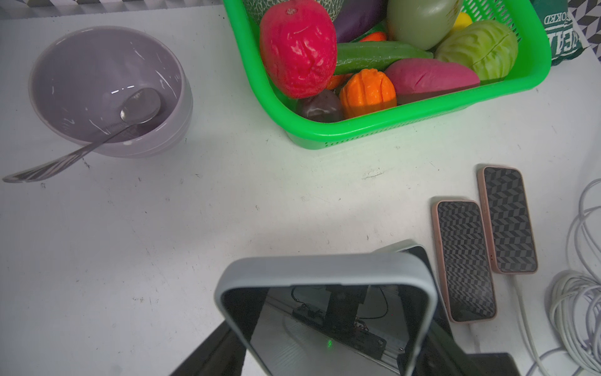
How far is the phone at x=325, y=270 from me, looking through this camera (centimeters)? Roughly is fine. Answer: Maybe 6 centimeters.
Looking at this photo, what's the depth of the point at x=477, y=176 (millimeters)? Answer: It's about 326 millimeters away.
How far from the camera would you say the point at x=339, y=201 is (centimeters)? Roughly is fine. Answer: Roughly 28 centimeters from the viewpoint.
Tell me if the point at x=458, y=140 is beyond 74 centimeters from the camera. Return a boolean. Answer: false
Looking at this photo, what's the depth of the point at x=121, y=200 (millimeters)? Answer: It's about 232 millimeters away.
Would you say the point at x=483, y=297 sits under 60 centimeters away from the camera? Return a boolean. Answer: true
